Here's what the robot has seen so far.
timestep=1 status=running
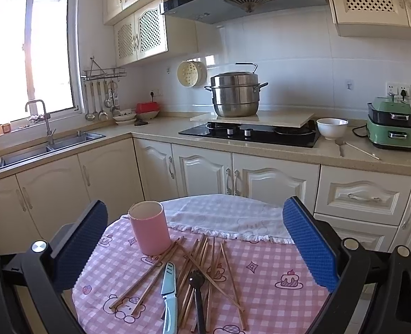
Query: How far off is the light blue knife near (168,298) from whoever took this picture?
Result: 34.3cm.
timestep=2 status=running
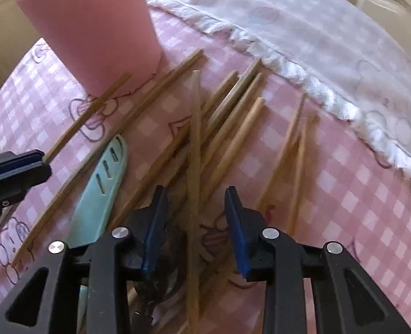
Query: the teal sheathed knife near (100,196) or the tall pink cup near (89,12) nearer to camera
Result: The tall pink cup.
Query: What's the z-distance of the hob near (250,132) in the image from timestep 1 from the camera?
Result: 101.9cm.
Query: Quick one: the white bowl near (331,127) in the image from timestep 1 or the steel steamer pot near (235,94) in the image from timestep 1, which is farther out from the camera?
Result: The steel steamer pot.
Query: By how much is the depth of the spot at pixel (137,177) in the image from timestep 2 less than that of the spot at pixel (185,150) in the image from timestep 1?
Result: 104.5cm.
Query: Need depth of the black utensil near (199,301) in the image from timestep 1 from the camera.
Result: 34.1cm.
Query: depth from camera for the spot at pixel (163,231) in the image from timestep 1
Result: 47.2cm.
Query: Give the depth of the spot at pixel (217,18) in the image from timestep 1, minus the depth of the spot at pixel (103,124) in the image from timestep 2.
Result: 111.9cm.
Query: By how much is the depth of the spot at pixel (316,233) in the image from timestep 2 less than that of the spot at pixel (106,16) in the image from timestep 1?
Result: 136.0cm.
